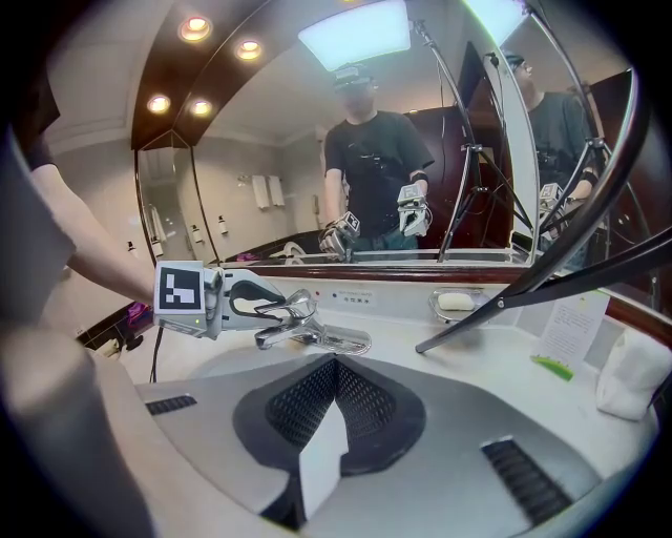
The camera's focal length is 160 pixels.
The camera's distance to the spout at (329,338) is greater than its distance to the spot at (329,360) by 22.6 cm.
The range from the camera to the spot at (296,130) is 152.2 cm.
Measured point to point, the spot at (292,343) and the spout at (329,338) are 8.6 cm apart.
